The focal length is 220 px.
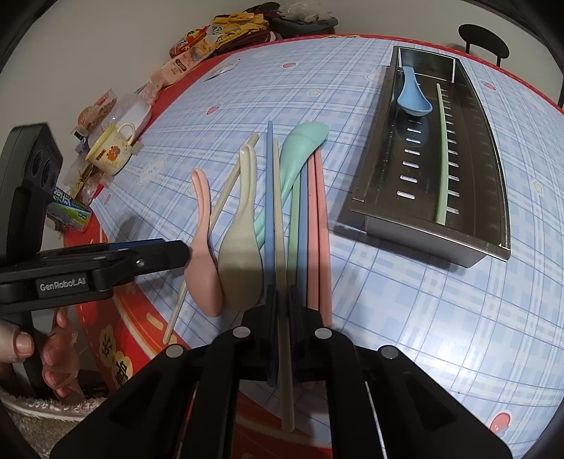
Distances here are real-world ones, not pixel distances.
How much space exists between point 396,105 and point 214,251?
0.719ft

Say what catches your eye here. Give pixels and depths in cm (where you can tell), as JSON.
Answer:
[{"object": "beige speckled soup spoon", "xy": [241, 244], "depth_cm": 15.0}, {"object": "blue plastic spoon", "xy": [412, 95], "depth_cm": 16.1}, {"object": "blue plaid tablecloth", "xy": [405, 318], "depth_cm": 10.6}, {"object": "mint-green spoon", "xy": [300, 148], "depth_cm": 16.7}, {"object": "rectangular stainless-steel slotted tray", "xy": [374, 184]}, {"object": "blue chopstick", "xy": [270, 198], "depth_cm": 16.8}]

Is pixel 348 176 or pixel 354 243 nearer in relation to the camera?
pixel 354 243

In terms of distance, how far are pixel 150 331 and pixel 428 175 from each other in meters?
0.28

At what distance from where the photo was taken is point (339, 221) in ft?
0.48

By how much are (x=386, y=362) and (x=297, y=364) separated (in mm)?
31

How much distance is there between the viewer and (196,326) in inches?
5.89

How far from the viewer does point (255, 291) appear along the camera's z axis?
0.14 metres

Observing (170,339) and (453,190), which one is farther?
(170,339)

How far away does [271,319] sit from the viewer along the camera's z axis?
0.09 meters

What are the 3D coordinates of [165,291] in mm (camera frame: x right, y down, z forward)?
(-106, 52, 175)

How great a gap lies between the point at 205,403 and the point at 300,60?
0.45m

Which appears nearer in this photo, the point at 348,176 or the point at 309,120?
the point at 348,176

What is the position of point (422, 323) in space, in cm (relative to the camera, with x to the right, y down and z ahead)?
(8.4, 5.3, 10.1)

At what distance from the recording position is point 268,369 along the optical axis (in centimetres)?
6.6

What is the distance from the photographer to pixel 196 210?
0.20 metres

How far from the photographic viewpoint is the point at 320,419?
0.10 metres

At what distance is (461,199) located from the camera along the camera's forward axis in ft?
0.39
